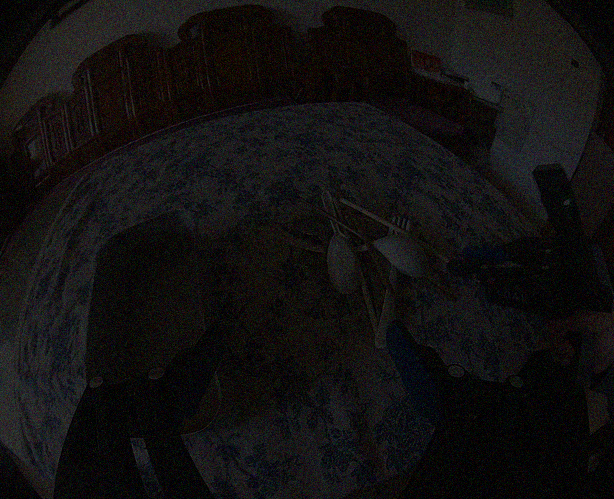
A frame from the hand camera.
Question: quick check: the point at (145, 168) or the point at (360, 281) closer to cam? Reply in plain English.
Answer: Between the point at (145, 168) and the point at (360, 281), the lens is nearest to the point at (360, 281).

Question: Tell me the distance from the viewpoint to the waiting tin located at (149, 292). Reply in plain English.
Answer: Relative to the camera, the waiting tin located at (149, 292) sits at a depth of 8.5 inches.

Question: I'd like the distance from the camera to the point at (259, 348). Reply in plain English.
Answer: Along the camera's viewing axis, the point at (259, 348) is 7.4 inches out.

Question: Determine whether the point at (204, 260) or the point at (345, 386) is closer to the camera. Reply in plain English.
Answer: Between the point at (204, 260) and the point at (345, 386), the lens is nearest to the point at (345, 386).

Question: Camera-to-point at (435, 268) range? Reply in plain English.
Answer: The camera sees the point at (435, 268) at a depth of 9.3 inches.

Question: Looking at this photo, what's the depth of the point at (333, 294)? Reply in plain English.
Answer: The z-distance from the camera to the point at (333, 294) is 8.7 inches.

